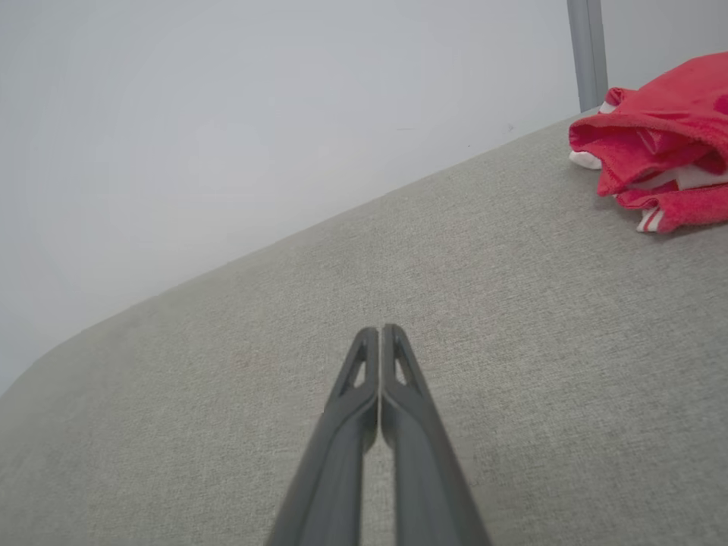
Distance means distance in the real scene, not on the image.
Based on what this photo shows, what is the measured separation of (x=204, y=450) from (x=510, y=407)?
197 millimetres

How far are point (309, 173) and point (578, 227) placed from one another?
1.500 ft

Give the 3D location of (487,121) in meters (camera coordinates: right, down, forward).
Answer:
(0.195, -0.238, 0.579)

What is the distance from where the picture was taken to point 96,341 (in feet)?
1.673

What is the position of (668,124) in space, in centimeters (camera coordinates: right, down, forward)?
(16.3, -7.9, 19.2)

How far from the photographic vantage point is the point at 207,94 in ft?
1.770

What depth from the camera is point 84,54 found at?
0.495 metres

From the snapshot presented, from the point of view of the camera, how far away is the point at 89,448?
12.33 inches

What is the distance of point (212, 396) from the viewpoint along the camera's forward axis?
0.932ft

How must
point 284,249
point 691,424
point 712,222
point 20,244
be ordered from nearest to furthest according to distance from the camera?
point 691,424
point 712,222
point 284,249
point 20,244

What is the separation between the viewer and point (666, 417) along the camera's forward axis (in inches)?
5.89

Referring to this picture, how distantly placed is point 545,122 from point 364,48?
30.1cm

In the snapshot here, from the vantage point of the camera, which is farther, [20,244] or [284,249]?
[20,244]

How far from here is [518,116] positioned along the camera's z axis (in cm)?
57.6

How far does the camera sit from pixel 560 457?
0.159 m

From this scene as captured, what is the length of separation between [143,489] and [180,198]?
1.623ft

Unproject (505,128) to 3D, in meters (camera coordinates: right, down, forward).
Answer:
(0.225, -0.230, 0.586)

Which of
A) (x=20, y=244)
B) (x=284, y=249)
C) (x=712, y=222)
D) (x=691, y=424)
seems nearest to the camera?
(x=691, y=424)

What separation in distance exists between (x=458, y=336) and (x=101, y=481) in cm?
28.4

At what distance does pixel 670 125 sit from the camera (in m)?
0.191

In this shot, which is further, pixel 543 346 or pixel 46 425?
pixel 46 425

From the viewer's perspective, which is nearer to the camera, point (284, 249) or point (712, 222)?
point (712, 222)

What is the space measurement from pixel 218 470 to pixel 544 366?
20.2cm
